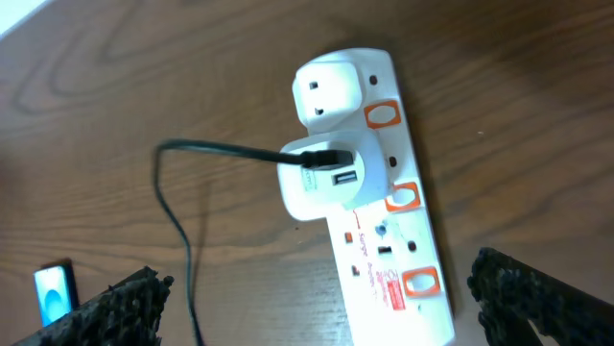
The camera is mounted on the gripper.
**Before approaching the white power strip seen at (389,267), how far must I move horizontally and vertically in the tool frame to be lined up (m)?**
It's 0.054 m right and 0.067 m down in the gripper's frame.

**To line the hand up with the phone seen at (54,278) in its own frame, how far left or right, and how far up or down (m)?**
In the tool frame, pointing the fingers straight at the phone seen at (54,278) calls for a shift of 0.317 m left and 0.213 m down.

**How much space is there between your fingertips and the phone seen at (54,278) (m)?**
It measures 0.443 m.

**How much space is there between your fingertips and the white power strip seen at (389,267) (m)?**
It measures 0.120 m.

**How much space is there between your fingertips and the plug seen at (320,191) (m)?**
It measures 0.092 m.

